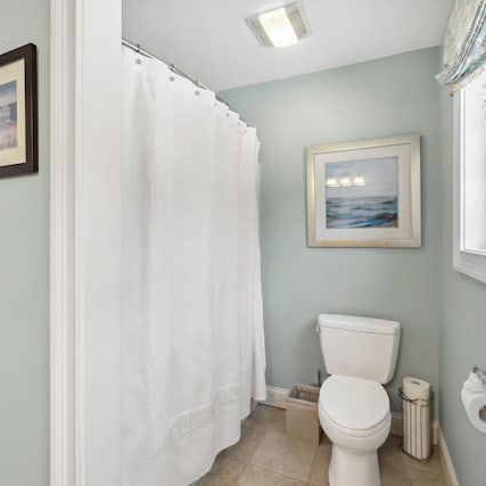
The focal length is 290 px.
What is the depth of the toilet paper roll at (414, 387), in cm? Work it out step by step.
Edges: (402, 388), (431, 388)
True span ≈ 16.5 cm
Span in the image = 431 - 402 = 29 px
Depth = focal length · true span / span in the image = 290 · 16.5 / 29 = 165.0 cm
